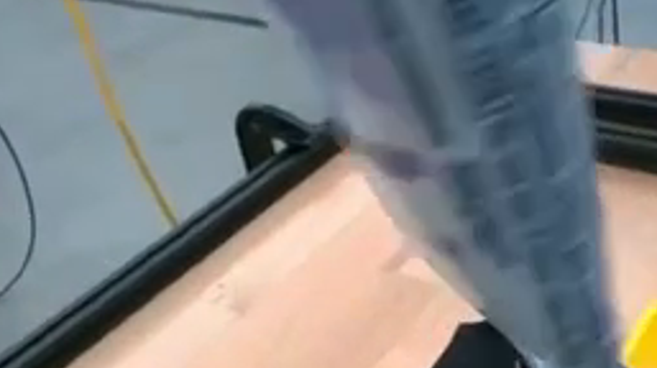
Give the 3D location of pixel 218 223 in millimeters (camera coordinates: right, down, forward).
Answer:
(-70, 26, 559)

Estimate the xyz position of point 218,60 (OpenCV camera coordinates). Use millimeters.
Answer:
(-410, -478, 3288)

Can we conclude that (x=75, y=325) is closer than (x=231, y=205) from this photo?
Yes

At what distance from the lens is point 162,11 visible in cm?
390.3

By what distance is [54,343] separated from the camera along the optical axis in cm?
48.1

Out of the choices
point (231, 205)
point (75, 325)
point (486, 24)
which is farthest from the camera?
point (231, 205)

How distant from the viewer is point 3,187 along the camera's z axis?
2702mm

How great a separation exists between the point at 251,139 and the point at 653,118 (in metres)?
0.30

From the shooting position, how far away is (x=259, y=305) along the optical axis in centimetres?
49.4

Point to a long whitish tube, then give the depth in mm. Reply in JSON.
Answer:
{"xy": [433, 60], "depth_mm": 53}

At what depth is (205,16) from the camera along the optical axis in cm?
376.6

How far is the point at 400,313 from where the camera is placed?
0.46 metres

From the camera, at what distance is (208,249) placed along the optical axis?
0.55 meters

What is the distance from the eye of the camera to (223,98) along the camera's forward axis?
295.9cm

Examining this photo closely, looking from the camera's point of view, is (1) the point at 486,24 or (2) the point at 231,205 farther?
(2) the point at 231,205

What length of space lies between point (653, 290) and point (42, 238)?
7.111 ft

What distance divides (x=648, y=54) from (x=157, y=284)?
0.44m
